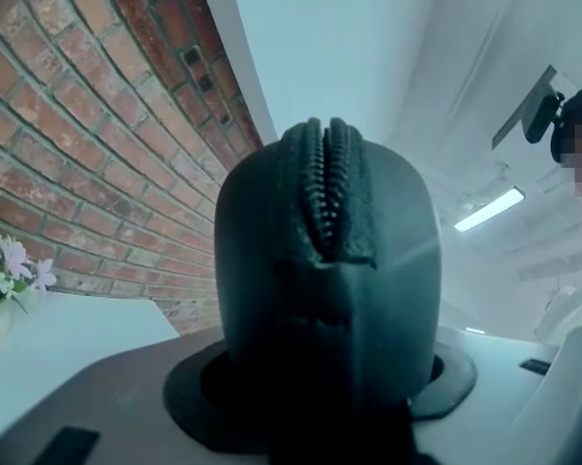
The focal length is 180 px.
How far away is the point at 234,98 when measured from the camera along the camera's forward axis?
0.440 meters

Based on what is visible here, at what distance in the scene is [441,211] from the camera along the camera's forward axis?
86.49 inches

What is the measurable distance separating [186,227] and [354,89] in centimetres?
84.3

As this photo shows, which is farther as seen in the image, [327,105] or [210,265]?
[210,265]

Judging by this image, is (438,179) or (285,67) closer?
(285,67)

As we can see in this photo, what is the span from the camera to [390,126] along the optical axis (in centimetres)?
157.5

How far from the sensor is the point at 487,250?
1901 millimetres

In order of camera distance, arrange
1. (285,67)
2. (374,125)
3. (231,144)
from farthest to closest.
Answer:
(374,125), (231,144), (285,67)

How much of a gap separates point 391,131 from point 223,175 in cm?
208.5

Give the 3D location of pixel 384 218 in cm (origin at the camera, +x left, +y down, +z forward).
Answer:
(-2.9, -0.4, 5.1)

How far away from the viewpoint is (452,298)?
2219mm

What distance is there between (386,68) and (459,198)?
6.648 ft

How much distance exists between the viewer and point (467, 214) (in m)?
1.787

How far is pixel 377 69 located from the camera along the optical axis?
0.645m

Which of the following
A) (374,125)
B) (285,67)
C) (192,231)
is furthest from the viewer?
(374,125)

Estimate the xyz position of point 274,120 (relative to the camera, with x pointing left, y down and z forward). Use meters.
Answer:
(0.049, -0.289, 0.431)

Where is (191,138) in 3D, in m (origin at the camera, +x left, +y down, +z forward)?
(0.264, -0.240, 0.425)

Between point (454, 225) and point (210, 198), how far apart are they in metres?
3.138

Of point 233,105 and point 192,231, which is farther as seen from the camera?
point 192,231

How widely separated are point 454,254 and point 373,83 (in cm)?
331.1

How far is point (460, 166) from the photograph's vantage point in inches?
59.93

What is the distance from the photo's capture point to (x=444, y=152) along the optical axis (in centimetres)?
156.7

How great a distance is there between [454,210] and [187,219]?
2997 millimetres
